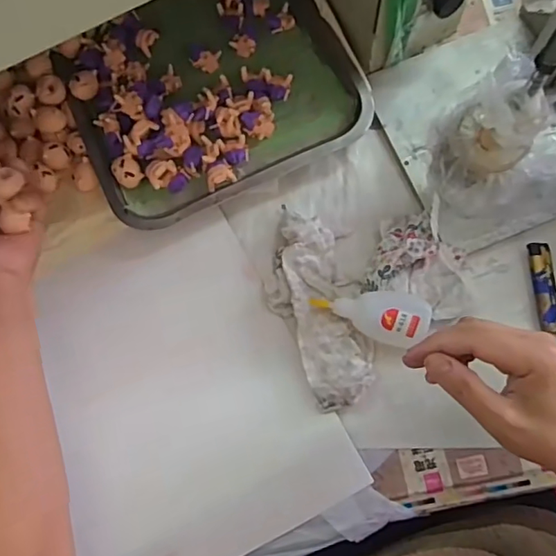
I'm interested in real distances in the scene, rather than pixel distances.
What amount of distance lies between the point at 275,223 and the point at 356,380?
162mm

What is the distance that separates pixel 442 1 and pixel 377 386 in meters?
0.333

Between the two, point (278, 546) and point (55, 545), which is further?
point (278, 546)

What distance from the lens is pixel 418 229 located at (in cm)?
46.6

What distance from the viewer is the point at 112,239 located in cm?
48.9

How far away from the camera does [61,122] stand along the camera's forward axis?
49.4 centimetres

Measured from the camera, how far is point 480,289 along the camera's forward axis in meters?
0.468

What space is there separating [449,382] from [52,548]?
11.32 inches

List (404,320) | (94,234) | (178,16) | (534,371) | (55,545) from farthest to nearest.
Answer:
(178,16), (94,234), (404,320), (55,545), (534,371)

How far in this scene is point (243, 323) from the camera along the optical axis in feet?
1.581

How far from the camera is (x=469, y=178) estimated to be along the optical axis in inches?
18.61

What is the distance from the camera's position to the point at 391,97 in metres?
0.509

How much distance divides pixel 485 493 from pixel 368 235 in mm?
240

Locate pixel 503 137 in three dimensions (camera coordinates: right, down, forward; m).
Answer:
(0.168, -0.105, 0.390)

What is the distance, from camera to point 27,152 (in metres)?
0.494

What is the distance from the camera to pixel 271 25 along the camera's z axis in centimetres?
51.9

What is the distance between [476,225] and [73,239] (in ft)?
1.204

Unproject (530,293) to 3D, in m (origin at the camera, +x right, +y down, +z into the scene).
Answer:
(0.222, 0.014, 0.463)

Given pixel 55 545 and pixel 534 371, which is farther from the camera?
pixel 55 545

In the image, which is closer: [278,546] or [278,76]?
[278,546]

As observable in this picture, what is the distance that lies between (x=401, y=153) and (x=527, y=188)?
115 mm

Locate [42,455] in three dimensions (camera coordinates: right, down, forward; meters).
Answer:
(-0.169, 0.127, 0.380)

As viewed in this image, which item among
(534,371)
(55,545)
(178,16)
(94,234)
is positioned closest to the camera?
(534,371)
